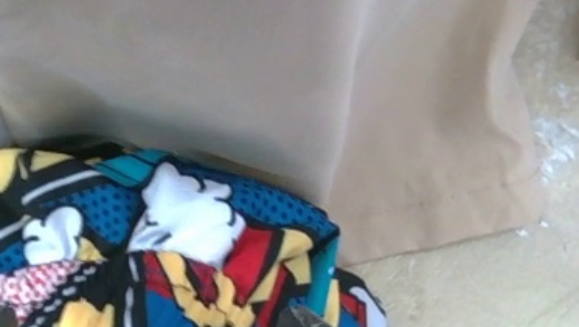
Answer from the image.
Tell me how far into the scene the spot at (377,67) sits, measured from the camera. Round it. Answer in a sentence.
The spot at (377,67) is at a depth of 34 centimetres.
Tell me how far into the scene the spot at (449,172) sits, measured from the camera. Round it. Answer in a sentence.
The spot at (449,172) is at a depth of 35 centimetres.
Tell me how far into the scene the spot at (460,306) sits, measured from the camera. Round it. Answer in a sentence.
The spot at (460,306) is at a depth of 34 centimetres.
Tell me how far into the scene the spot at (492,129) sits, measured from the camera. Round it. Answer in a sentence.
The spot at (492,129) is at a depth of 35 centimetres.
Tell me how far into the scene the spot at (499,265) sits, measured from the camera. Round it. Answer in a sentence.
The spot at (499,265) is at a depth of 34 centimetres.
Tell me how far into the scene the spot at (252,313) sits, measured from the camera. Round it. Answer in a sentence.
The spot at (252,313) is at a depth of 19 centimetres.
